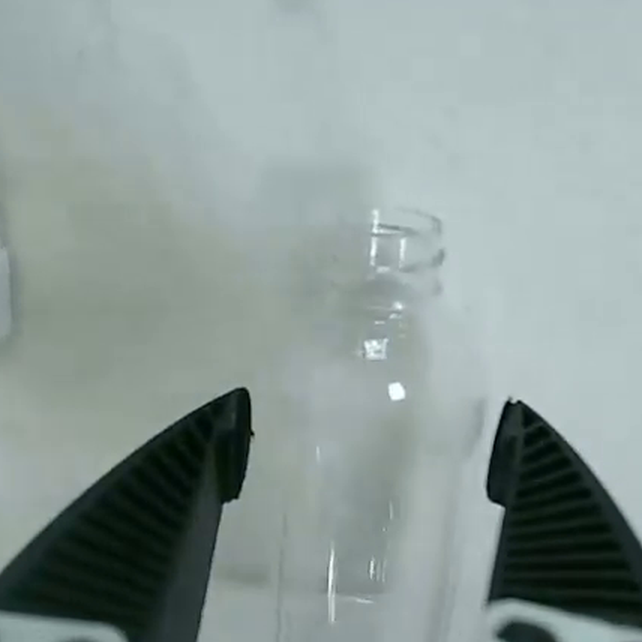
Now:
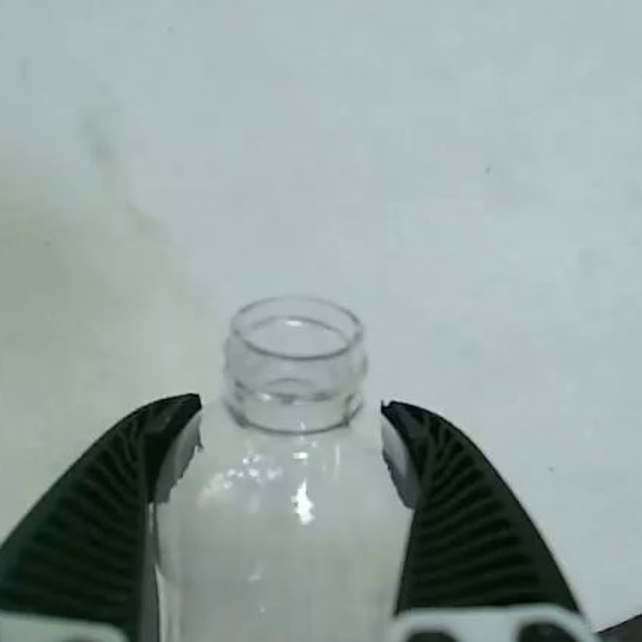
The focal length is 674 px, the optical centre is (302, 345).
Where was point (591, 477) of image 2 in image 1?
out of view
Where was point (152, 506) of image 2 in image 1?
on the gripper
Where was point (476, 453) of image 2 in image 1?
on the gripper
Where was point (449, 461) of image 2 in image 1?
on the gripper
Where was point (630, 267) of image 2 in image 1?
out of view
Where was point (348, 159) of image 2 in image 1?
out of view
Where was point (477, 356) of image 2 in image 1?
out of view
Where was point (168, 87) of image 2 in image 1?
out of view
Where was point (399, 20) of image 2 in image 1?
out of view
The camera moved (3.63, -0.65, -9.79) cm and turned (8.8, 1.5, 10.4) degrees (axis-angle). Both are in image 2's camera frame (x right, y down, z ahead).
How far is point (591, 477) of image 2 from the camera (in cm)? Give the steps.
Same point in image 1: out of view, so can't triangulate
Depth ≈ 26.0 cm
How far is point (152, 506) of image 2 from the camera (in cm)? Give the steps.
Same point in image 1: it moves with the camera, so can't triangulate
Depth ≈ 10.9 cm
